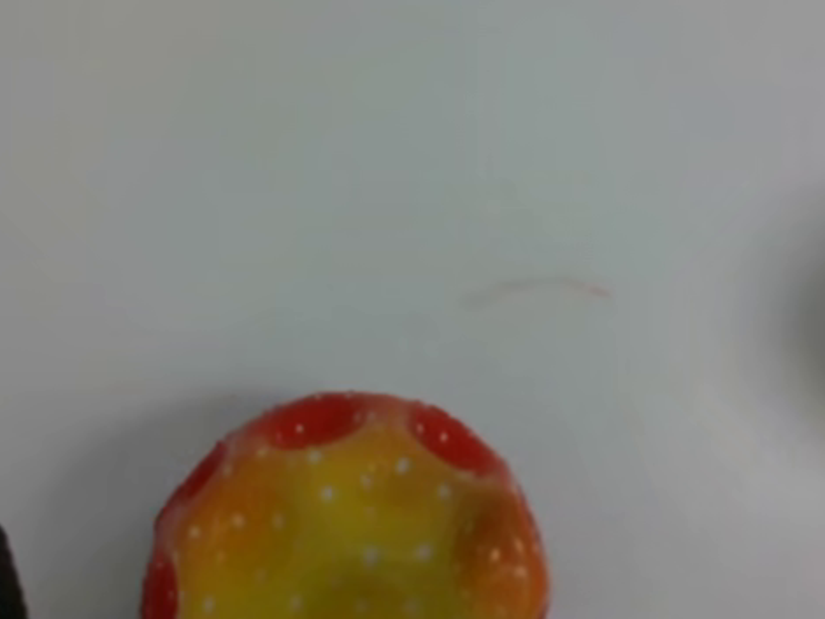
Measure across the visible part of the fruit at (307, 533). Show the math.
True size ~ 5.9 cm
Edges: (155, 533), (538, 533)
Size in the image = 538 - 155 = 383 px
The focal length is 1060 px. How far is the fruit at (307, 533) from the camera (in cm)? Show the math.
Distance from the camera = focal length * true size / size in the image = 1060 * 5.9 / 383 = 16.3 cm
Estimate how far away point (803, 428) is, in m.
0.225
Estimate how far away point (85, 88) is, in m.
0.217
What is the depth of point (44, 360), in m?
0.207
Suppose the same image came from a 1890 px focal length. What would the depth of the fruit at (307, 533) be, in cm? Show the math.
Distance from the camera = focal length * true size / size in the image = 1890 * 5.9 / 383 = 29.1 cm
